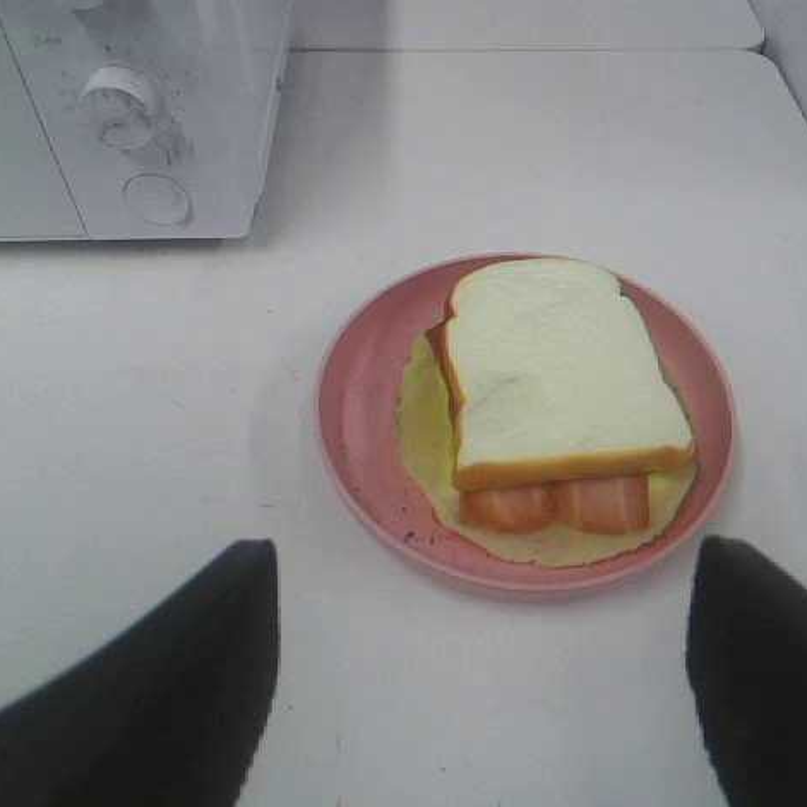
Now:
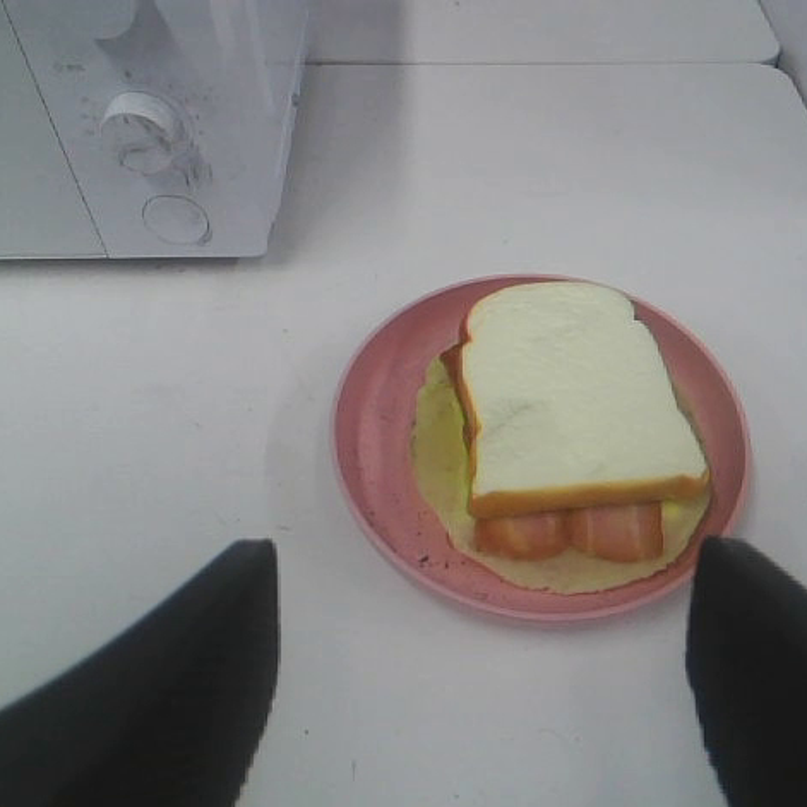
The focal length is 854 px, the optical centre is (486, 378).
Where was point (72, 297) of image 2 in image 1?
[53, 279]
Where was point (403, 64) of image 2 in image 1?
[388, 51]
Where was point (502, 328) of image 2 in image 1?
[488, 303]
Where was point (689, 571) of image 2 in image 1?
[676, 542]
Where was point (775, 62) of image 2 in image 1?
[760, 49]
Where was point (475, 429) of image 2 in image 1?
[460, 402]
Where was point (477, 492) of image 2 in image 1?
[462, 464]
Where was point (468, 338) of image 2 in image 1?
[453, 313]
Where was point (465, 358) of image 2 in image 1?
[450, 334]
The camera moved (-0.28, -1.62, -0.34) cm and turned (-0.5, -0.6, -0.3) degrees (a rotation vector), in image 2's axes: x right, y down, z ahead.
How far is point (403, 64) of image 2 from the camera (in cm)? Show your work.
In image 1: (388, 51)
Lens distortion: small
Without the rotation = (388, 51) rotated by (0.5, 0.6, 0.3) degrees = (398, 42)
Parallax in y = 42 - 64 = -22 px
Pixels from centre = 42 - 378 = -336 px
Depth = (focal length * move down - pixels from centre * move ahead) / parallax = (854 * (-1.62) - (-336) * (-0.34)) / (-22) = (-1383.48 - 114.24) / (-22) = -1497.72 / (-22) = 68.1 cm
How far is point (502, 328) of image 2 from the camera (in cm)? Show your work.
In image 1: (488, 303)
Lens distortion: small
Without the rotation = (488, 303) rotated by (0.5, 0.6, 0.3) degrees = (497, 296)
Parallax in y = 296 - 328 = -32 px
Pixels from centre = 296 - 378 = -82 px
Depth = (focal length * move down - pixels from centre * move ahead) / parallax = (854 * (-1.62) - (-82) * (-0.34)) / (-32) = (-1383.48 - 27.88) / (-32) = -1411.36 / (-32) = 44.1 cm
